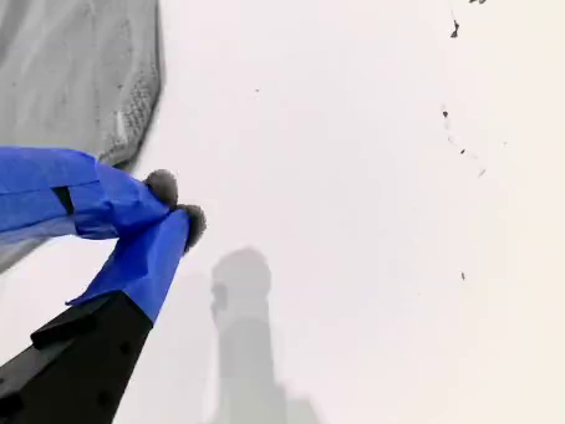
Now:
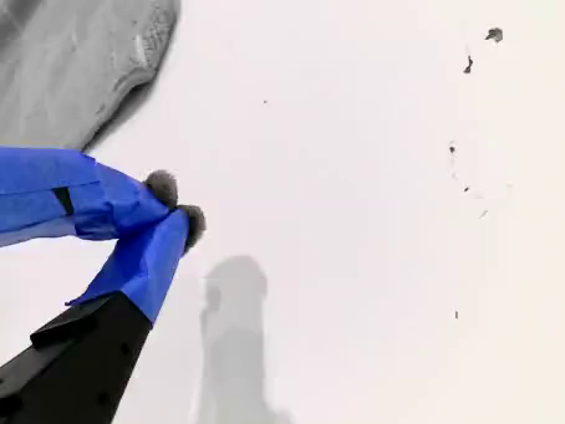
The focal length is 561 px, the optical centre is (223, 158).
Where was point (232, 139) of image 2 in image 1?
[226, 131]
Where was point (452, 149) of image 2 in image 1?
[445, 114]
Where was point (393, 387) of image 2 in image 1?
[405, 360]
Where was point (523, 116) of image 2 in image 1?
[513, 73]
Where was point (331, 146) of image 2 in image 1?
[325, 125]
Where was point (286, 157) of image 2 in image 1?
[281, 142]
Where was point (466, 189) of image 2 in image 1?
[462, 152]
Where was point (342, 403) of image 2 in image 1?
[355, 382]
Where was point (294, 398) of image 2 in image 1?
[306, 382]
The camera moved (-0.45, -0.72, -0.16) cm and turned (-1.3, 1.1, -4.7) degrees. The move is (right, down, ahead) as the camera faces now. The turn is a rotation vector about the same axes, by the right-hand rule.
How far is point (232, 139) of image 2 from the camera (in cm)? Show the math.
Same point in image 1: (226, 131)
Lens distortion: small
With the camera's turn undone = (226, 131) rotated by (1.3, -1.1, 4.7) degrees = (218, 118)
Disparity in y = 118 − 139 = -21 px
Pixels from centre = 118 − 158 = -40 px
Depth = (focal length × move down − pixels from centre × move ahead) ÷ disparity = (561 × (-0.72) − (-40) × (-0.16)) ÷ (-21) = (-403.92 − 6.4) ÷ (-21) = -410.32 ÷ (-21) = 19.5 cm
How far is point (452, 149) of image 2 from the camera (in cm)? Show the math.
Same point in image 1: (445, 114)
Lens distortion: small
With the camera's turn undone = (445, 114) rotated by (1.3, -1.1, 4.7) degrees = (436, 119)
Disparity in y = 119 − 149 = -30 px
Pixels from centre = 119 − 158 = -39 px
Depth = (focal length × move down − pixels from centre × move ahead) ÷ disparity = (561 × (-0.72) − (-39) × (-0.16)) ÷ (-30) = (-403.92 − 6.24) ÷ (-30) = -410.16 ÷ (-30) = 13.7 cm
